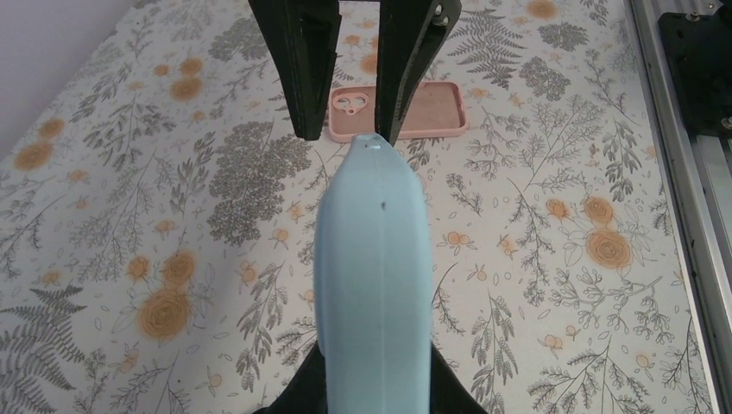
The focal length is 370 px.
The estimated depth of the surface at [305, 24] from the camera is 18 cm.
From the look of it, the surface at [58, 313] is 33 cm from the camera.
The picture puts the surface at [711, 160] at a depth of 38 cm.
